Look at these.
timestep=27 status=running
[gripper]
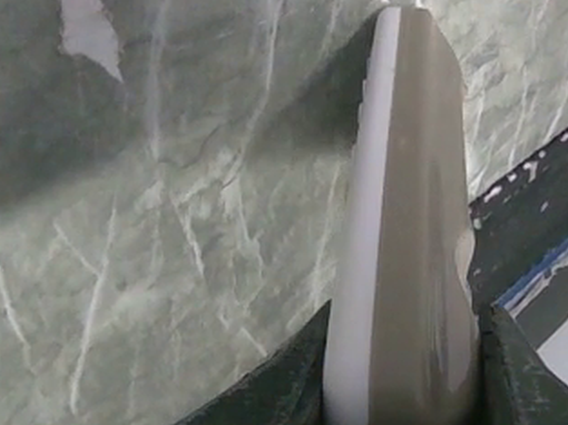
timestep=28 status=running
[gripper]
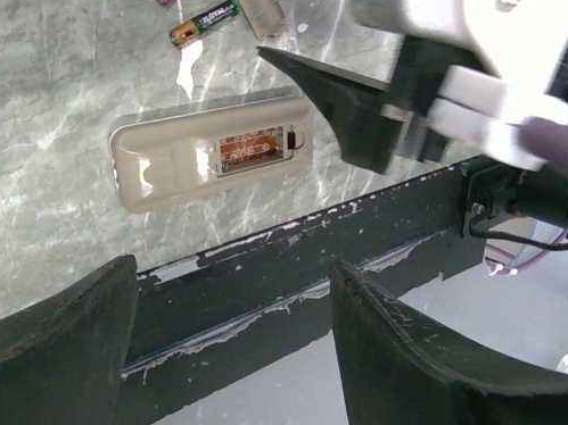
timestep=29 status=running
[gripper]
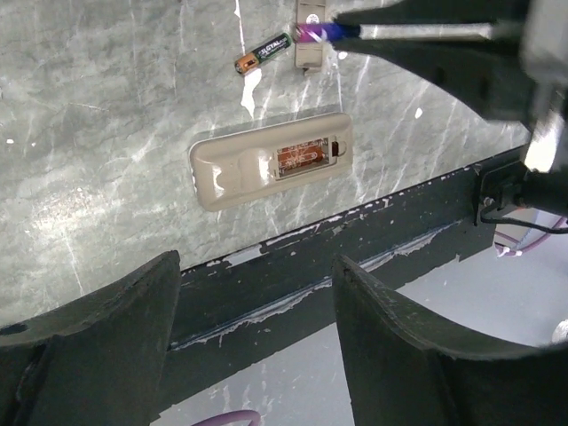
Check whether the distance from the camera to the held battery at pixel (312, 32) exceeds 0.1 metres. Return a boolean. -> True
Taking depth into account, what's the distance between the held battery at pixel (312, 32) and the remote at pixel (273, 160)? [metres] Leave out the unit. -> 0.093
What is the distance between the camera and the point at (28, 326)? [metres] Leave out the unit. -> 0.076
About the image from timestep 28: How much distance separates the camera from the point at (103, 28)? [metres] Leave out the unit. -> 0.245
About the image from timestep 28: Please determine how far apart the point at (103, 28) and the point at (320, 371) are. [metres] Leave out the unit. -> 0.330
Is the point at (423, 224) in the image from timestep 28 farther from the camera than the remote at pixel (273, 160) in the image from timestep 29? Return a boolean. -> True
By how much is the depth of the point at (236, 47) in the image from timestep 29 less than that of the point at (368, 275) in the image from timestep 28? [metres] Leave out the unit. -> 0.177
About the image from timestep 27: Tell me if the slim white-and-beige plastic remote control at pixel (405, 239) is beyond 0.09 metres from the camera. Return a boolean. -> True
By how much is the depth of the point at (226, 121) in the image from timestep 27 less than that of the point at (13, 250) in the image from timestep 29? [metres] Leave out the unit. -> 0.039
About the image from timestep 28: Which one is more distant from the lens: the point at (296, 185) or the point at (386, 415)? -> point at (296, 185)
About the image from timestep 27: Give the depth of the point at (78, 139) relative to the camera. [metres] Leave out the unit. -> 0.166
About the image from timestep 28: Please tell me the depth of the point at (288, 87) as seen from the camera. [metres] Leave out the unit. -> 0.325
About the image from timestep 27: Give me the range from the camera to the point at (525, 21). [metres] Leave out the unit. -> 0.238
